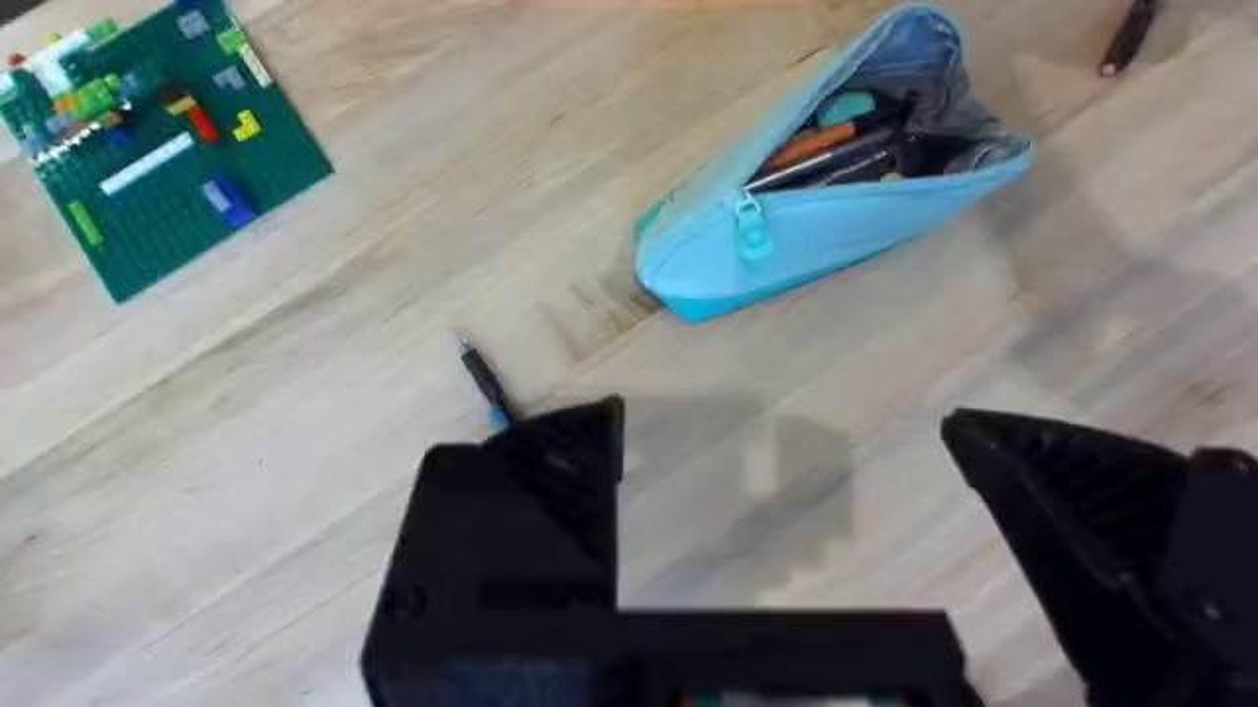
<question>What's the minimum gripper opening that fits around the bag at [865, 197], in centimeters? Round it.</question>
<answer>10 cm</answer>
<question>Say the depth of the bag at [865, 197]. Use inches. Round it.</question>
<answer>15 in</answer>
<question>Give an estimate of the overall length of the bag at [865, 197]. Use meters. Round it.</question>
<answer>0.23 m</answer>
